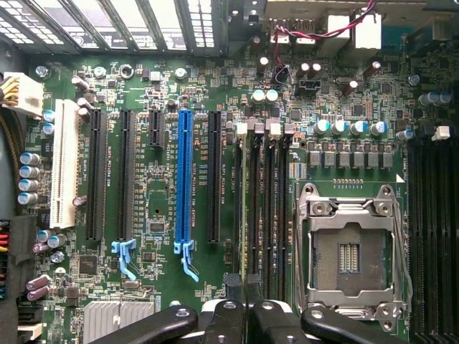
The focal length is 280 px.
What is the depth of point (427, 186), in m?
0.202
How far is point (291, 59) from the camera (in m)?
0.205
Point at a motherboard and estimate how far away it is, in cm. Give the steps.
Location: (183, 173)
Endpoints: (18, 196), (412, 192)
Span in the image = sqrt((412 - 18)^2 + (196 - 192)^2) = 394 px
Real span ≈ 27.7 cm
Distance = focal length * real span / span in the image = 280 * 27.7 / 394 = 19.7 cm
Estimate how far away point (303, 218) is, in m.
0.198
